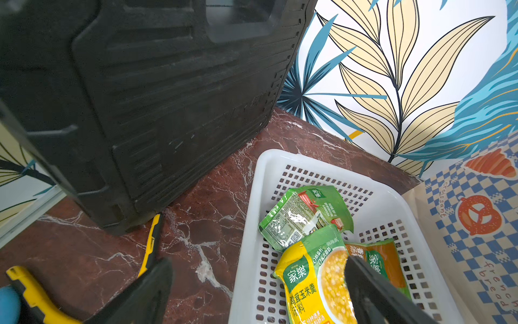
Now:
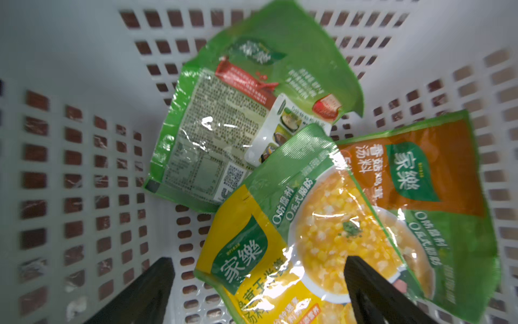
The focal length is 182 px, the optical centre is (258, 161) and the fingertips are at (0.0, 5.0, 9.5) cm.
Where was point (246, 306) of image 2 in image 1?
[294, 302]
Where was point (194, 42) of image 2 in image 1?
[296, 183]
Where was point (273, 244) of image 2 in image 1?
[311, 273]
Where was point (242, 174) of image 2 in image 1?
[300, 236]
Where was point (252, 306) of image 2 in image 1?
[297, 304]
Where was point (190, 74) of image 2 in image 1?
[290, 192]
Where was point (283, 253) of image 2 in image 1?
[315, 281]
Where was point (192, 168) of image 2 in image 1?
[280, 226]
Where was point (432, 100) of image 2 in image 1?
[382, 233]
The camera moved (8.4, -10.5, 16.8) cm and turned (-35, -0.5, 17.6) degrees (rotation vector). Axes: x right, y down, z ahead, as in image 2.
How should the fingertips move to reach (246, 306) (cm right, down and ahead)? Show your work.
Match in image 1: (294, 302)
Lens distortion: small
Without the rotation = (294, 302) rotated by (35, 0.5, -17.6) degrees = (306, 158)
Shift in y = 158 − 306 = -148 px
Pixels from centre = 158 − 161 = -3 px
Depth = (focal length × move down − pixels from centre × move ahead) ÷ shift = (182 × (-10.5) − (-3) × 16.8) ÷ (-148) = (-1911 − (-50.4)) ÷ (-148) = -1860.6 ÷ (-148) = 12.6 cm
Right of the camera ≈ -0.8 cm
Down from the camera ≈ 9.4 cm
From the fingertips = (right, down, depth) − fingertips = (-0.8, 9.4, 12.6) − (0.0, 5.0, 9.5) = (-0.8, 4.4, 3.1) cm
Would the fingertips close on that exact spot? no
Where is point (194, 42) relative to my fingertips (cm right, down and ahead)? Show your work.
Match in image 1: (296, 183)
Lens distortion: small
Without the rotation = (296, 183) rotated by (35, 0.5, -17.6) degrees = (290, 50)
Shift in x = 290 − 194 = 96 px
Pixels from centre = 290 − 258 = 32 px
Depth = (focal length × move right − pixels from centre × move ahead) ÷ shift = (182 × 8.4 − 32 × 16.8) ÷ 96 = (1528.8 − 537.6) ÷ 96 = 991.2 ÷ 96 = 10.3 cm
Right of the camera ≈ -3.7 cm
Down from the camera ≈ -6.3 cm
From the fingertips = (right, down, depth) − fingertips = (-3.7, -6.3, 10.3) − (0.0, 5.0, 9.5) = (-3.7, -11.3, 0.8) cm
Would the fingertips close on that exact spot? no
